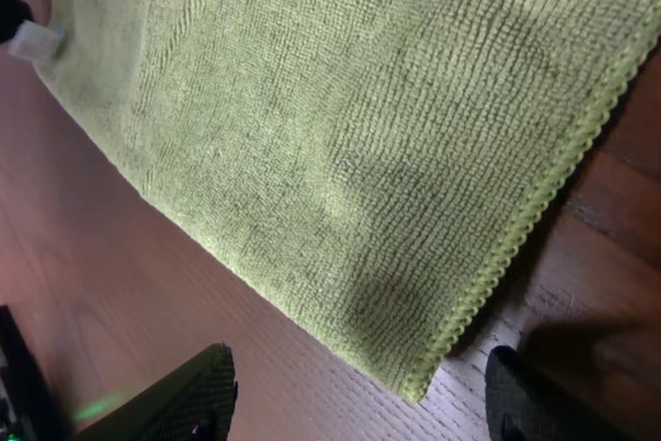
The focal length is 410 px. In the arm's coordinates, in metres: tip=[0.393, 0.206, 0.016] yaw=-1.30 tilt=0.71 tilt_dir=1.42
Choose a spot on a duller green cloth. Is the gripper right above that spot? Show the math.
Duller green cloth: pixel (354, 135)
Spot straight below the gripper: (384, 360)
Offset right in the image ≈ -0.016 m
Offset up in the image ≈ 0.056 m
Image right, in the arm's axes = (cos(yaw), sin(yaw)) = (cos(-1.30), sin(-1.30)) = (0.267, -0.964)
Image up, in the arm's axes = (-sin(yaw), cos(yaw)) = (0.964, 0.267)
Move = offset right · image right + offset up · image up = -0.016 · (0.267, -0.964) + 0.056 · (0.964, 0.267) = (0.050, 0.030) m
New position = tip + move = (0.393, 0.206) + (0.050, 0.030) = (0.443, 0.236) m
Length of the move = √(0.050² + 0.030²) = 0.058 m
Lined up (within 0.02 m)? 0.058 ≥ 0.02, so no
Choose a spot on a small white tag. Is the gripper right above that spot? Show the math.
Small white tag: pixel (37, 40)
Spot straight below the gripper: (384, 360)
Offset right in the image ≈ -0.243 m
Offset up in the image ≈ 0.117 m
Image right, in the arm's axes = (cos(yaw), sin(yaw)) = (cos(-1.30), sin(-1.30)) = (0.267, -0.964)
Image up, in the arm's axes = (-sin(yaw), cos(yaw)) = (0.964, 0.267)
Move = offset right · image right + offset up · image up = -0.243 · (0.267, -0.964) + 0.117 · (0.964, 0.267) = (0.048, 0.265) m
New position = tip + move = (0.393, 0.206) + (0.048, 0.265) = (0.441, 0.471) m
Length of the move = √(0.048² + 0.265²) = 0.269 m
Lined up (within 0.02 m)? 0.269 ≥ 0.02, so no
